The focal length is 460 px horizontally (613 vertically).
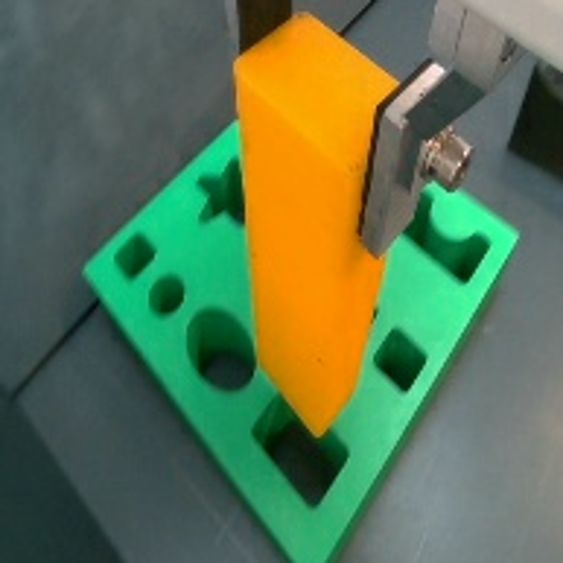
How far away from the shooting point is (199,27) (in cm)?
42.5

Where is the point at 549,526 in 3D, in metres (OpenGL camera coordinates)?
(0.172, -0.118, -0.293)

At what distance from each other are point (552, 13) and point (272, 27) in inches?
3.77

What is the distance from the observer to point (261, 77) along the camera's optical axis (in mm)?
133

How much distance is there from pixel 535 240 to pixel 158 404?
0.326 meters

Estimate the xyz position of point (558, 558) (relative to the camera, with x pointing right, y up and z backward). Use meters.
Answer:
(0.173, -0.129, -0.286)

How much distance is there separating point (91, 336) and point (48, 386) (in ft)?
0.137

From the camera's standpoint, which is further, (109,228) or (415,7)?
(415,7)

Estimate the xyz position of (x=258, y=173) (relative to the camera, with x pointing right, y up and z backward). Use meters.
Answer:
(-0.008, 0.027, -0.154)

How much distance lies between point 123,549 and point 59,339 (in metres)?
0.138

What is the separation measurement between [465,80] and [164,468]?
293 mm

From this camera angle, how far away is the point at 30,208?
0.356 meters

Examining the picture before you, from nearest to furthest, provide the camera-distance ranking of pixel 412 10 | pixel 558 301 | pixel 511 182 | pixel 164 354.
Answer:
pixel 164 354 < pixel 558 301 < pixel 511 182 < pixel 412 10

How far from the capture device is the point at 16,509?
26.3 centimetres

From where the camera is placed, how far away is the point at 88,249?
38.1 cm

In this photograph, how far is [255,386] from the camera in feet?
0.965

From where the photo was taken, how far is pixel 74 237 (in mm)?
374

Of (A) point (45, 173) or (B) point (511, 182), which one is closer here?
(A) point (45, 173)

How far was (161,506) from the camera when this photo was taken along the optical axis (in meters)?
0.316

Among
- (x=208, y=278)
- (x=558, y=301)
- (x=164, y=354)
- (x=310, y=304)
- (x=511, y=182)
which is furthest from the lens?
(x=511, y=182)

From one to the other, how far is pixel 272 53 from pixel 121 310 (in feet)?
0.746

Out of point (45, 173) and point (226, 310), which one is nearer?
point (226, 310)

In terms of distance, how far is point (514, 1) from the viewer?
64mm
